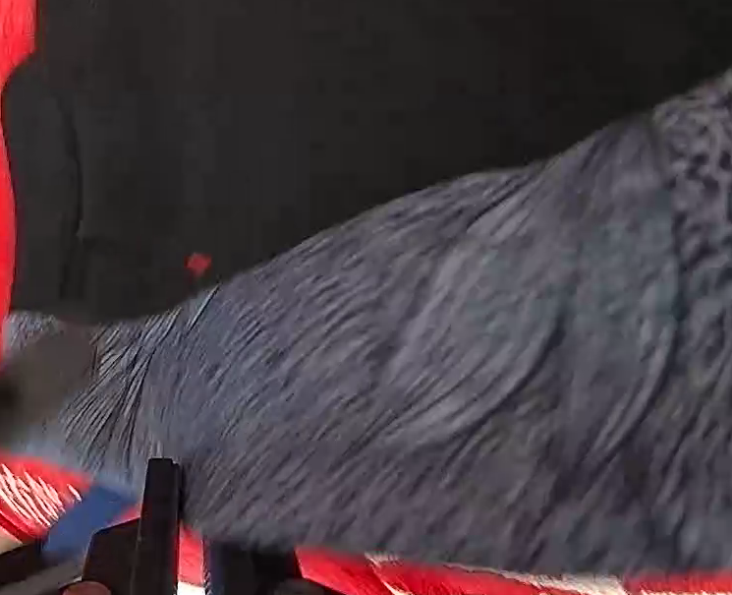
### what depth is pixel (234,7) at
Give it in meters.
That's 0.170 m.

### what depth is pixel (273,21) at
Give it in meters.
That's 0.162 m.

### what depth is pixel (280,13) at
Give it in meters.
That's 0.160 m.

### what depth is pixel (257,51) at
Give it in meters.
That's 0.166 m.

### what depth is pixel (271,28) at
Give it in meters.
That's 0.162 m.

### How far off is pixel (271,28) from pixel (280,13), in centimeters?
0.5 cm or so.

